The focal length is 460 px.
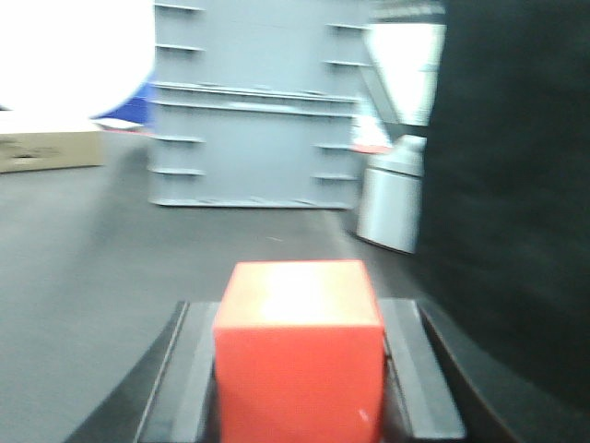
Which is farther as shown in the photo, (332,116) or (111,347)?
(332,116)

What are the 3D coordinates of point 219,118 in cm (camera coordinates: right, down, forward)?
(-14.4, -16.7, 86.9)

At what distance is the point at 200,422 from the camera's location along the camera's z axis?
73 mm

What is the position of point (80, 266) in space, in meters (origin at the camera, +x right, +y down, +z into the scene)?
(-0.311, 0.087, 0.666)

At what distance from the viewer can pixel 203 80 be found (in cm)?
84.0

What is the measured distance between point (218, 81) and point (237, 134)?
0.341ft

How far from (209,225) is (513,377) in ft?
2.618

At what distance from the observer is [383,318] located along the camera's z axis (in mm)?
99

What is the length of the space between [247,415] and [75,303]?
0.557m

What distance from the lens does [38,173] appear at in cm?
107.1

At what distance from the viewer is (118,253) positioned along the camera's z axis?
0.717 metres

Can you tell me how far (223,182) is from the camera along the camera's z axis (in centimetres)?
91.6

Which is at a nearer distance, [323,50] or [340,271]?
[340,271]

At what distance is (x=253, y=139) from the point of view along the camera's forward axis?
2.952ft

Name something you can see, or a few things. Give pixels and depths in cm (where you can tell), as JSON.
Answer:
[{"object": "pale rounded container", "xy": [392, 197]}, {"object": "grey shelved cabinet", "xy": [253, 111], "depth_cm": 87.5}, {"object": "magnetic block", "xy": [300, 378], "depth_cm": 8.7}, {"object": "bench", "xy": [93, 232], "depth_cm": 78.3}]

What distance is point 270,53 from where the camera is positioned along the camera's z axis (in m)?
0.850

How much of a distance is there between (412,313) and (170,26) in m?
0.819

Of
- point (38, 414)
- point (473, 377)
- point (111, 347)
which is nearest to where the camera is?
point (473, 377)
